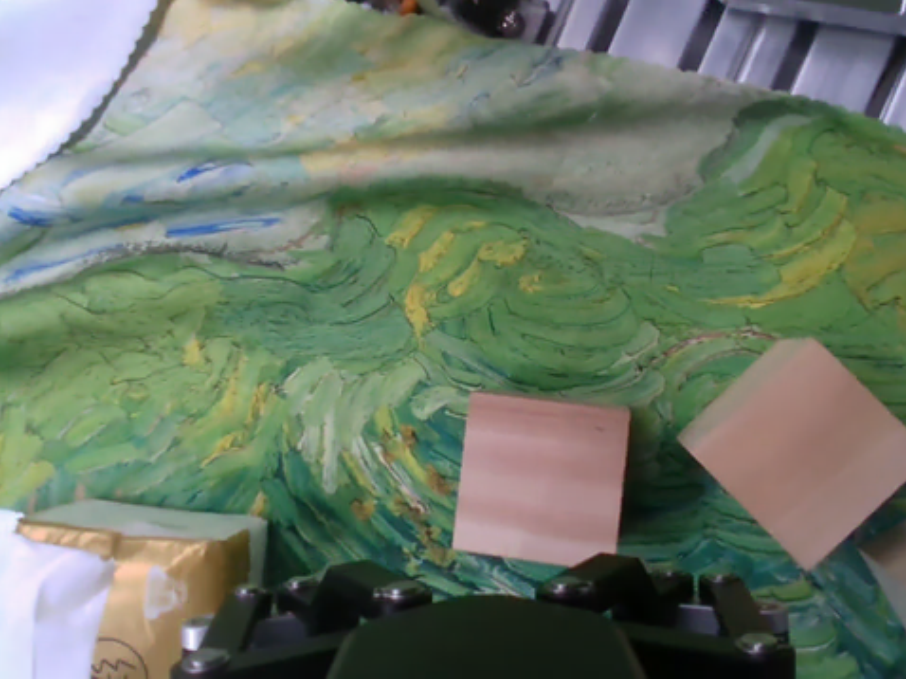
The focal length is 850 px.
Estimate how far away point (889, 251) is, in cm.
36.0
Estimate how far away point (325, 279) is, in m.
0.383
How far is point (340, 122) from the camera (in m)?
0.388
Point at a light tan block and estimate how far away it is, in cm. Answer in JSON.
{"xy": [798, 440], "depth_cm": 30.5}
